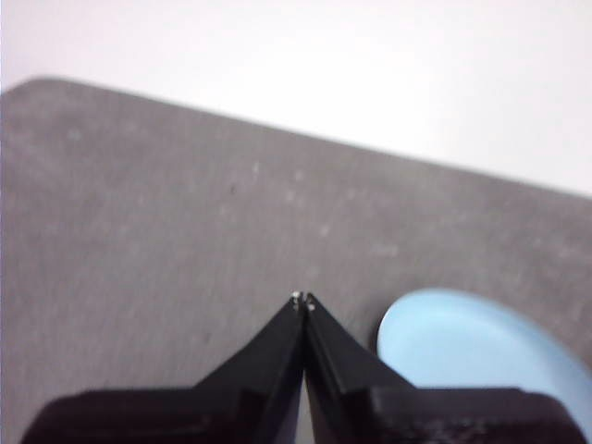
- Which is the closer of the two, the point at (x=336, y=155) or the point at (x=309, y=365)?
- The point at (x=309, y=365).
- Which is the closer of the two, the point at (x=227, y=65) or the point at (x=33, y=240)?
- The point at (x=33, y=240).
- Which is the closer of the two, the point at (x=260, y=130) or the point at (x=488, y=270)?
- The point at (x=488, y=270).
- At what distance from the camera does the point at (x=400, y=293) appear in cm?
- Approximately 43.8cm.
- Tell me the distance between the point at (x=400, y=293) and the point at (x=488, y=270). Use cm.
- Approximately 16.4cm.
